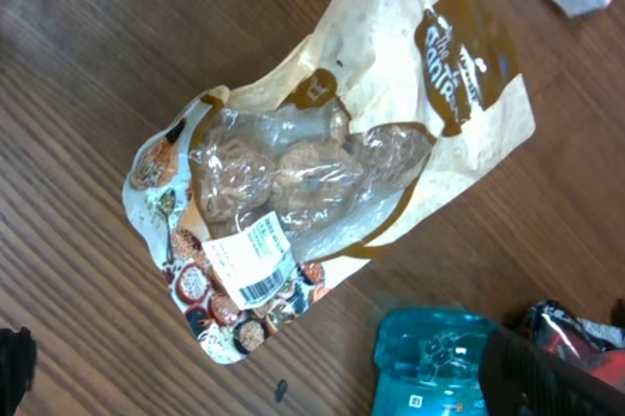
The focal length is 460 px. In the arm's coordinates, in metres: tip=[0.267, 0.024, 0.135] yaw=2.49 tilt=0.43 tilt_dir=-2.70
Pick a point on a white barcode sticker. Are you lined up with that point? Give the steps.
White barcode sticker: at (250, 257)
Going straight down, the gripper lands at: (198, 244)
Offset right in the image: about 0.023 m
Offset up in the image: about -0.006 m
Image right, in the arm's axes = (cos(yaw), sin(yaw)) = (cos(2.49), sin(2.49)) = (-0.795, 0.606)
Image up, in the arm's axes = (-sin(yaw), cos(yaw)) = (-0.606, -0.795)
Move = offset right * image right + offset up * image up = 0.023 * (-0.795, 0.606) + (-0.006) * (-0.606, -0.795) = (-0.015, 0.019) m
Goal = tip + move = (0.267, 0.024) + (-0.015, 0.019) = (0.252, 0.043) m
Length of the move = sqrt((-0.015)^2 + 0.019^2) = 0.024 m
Lined up (within 0.02 m)? 0.024 >= 0.02, so no
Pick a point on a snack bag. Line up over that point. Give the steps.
Snack bag: at (304, 162)
Going straight down, the gripper lands at: (198, 244)
Offset right in the image: about 0.047 m
Offset up in the image: about 0.039 m
Image right, in the arm's axes = (cos(yaw), sin(yaw)) = (cos(2.49), sin(2.49)) = (-0.795, 0.606)
Image up, in the arm's axes = (-sin(yaw), cos(yaw)) = (-0.606, -0.795)
Move = offset right * image right + offset up * image up = 0.047 * (-0.795, 0.606) + 0.039 * (-0.606, -0.795) = (-0.061, -0.003) m
Goal = tip + move = (0.267, 0.024) + (-0.061, -0.003) = (0.206, 0.021) m
Length of the move = sqrt((-0.061)^2 + (-0.003)^2) = 0.061 m
Lined up to begin with (within 0.02 m)? 0.061 >= 0.02, so no
